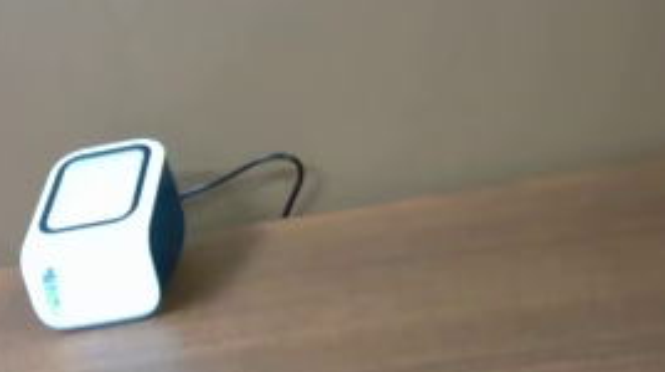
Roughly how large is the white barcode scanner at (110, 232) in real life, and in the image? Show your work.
True size ≈ 10.5 cm
Edge pixels: (22, 248), (181, 221)
Size in the image = √((181 − 22)² + (248 − 221)²) = 161 px
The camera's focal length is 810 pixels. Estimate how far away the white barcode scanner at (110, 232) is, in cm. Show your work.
Distance from the camera = focal length × true size / size in the image = 810 × 10.5 / 161 = 52.8 cm
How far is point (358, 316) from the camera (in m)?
0.493
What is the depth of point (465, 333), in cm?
45.5
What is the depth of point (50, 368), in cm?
50.6
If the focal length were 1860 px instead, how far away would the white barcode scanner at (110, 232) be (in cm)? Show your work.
Distance from the camera = focal length × true size / size in the image = 1860 × 10.5 / 161 = 121.3 cm
